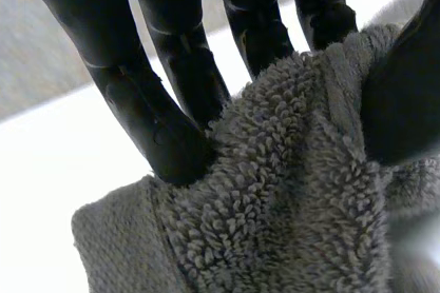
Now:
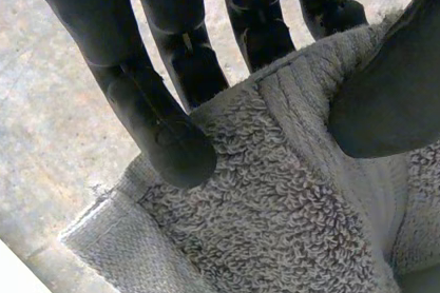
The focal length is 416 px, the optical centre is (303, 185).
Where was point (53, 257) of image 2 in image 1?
out of view
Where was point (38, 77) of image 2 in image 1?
out of view
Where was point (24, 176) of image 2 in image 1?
out of view
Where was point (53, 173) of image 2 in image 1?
out of view
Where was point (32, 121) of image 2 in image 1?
out of view
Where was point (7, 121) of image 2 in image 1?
out of view
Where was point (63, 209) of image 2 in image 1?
out of view
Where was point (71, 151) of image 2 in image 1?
out of view
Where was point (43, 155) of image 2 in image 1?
out of view
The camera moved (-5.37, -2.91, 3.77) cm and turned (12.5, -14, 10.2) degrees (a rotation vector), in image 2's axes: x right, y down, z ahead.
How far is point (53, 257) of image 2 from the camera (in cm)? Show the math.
Same point in image 1: out of view, so can't triangulate
Depth: about 61.4 cm
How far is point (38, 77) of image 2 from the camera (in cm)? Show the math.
Same point in image 1: out of view, so can't triangulate
Depth: about 56.5 cm
